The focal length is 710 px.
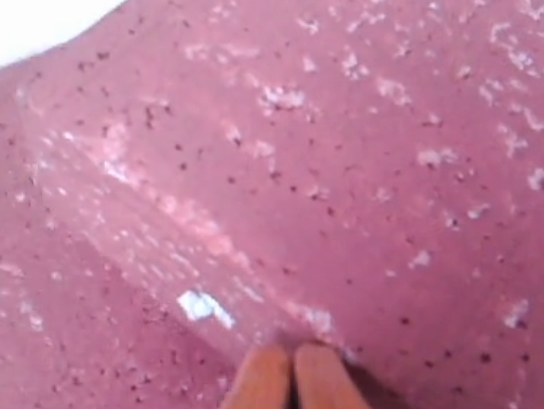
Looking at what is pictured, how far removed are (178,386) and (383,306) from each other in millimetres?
89

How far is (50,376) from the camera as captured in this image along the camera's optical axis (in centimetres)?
18.6

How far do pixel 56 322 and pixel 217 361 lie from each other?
4.4 centimetres

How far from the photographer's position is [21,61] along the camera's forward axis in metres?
0.222

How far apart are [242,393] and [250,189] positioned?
4.3 centimetres

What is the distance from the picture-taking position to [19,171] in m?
0.206

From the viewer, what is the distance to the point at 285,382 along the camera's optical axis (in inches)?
3.94

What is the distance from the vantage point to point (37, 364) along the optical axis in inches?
7.34

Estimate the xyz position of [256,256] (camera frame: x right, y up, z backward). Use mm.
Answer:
(-3, -9, -124)

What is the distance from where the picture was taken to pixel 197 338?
0.200 meters

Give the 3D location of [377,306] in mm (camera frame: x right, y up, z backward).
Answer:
(18, -17, -122)

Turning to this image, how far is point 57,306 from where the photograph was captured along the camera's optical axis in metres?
0.194

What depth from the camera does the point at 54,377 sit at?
18.6cm

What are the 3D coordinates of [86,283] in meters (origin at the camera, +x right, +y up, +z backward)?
(-0.051, -0.022, -0.198)

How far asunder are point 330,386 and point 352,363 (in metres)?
0.020

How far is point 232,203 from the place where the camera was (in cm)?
12.8
